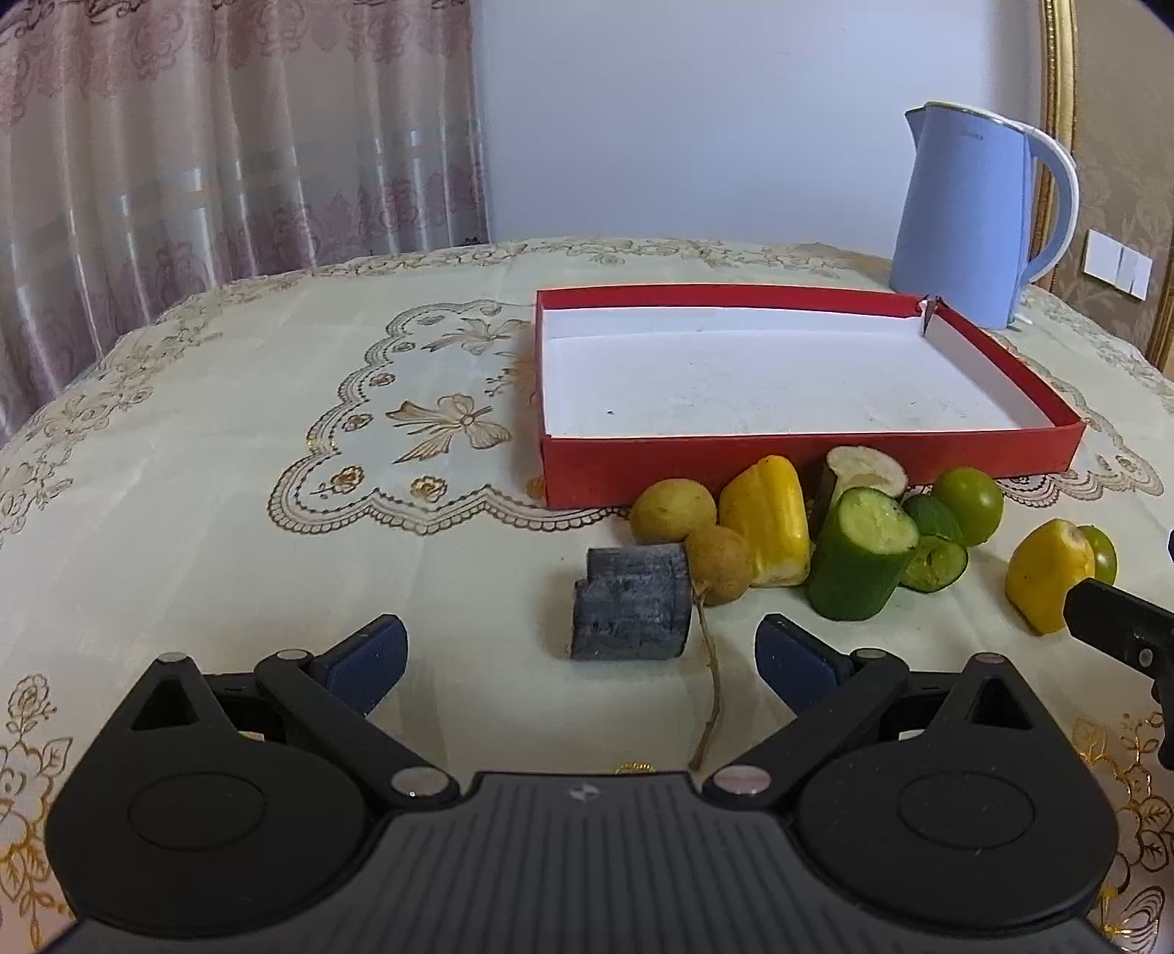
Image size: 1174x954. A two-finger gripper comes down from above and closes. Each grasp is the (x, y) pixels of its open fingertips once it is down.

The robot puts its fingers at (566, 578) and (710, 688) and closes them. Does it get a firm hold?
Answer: Yes

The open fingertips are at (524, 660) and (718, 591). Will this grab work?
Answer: Yes

